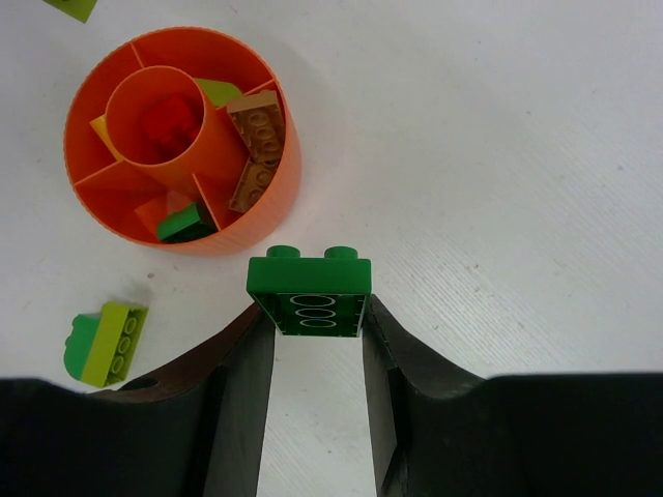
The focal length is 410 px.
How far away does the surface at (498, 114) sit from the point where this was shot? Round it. roughly 0.34 m
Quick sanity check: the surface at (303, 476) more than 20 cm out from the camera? yep
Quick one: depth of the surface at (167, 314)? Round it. roughly 0.34 m
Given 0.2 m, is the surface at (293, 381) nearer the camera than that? nope
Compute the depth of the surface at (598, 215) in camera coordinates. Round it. roughly 0.33 m
